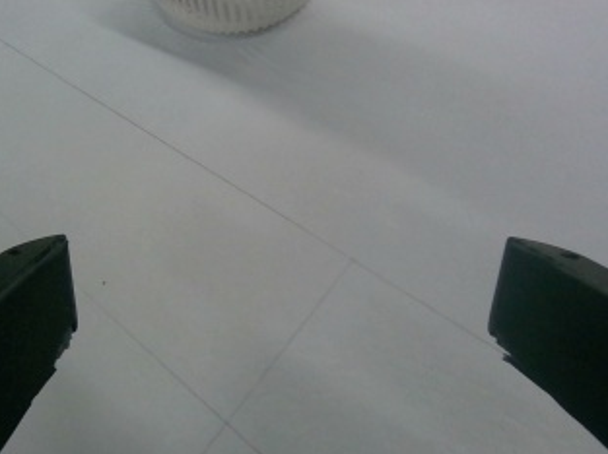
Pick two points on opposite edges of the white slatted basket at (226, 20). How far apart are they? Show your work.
True size: about 8.1 cm
Opposite edges: (169, 15), (288, 15)
Apparent size = 288 - 169 = 119 px
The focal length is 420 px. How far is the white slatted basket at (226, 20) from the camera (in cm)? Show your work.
Distance = focal length * true size / apparent size = 420 * 8.1 / 119 = 28.6 cm
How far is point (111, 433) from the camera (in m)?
0.18
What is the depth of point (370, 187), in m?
0.22
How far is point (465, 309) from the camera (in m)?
0.18
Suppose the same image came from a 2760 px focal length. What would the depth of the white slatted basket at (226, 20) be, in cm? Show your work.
Distance = focal length * true size / apparent size = 2760 * 8.1 / 119 = 187.9 cm
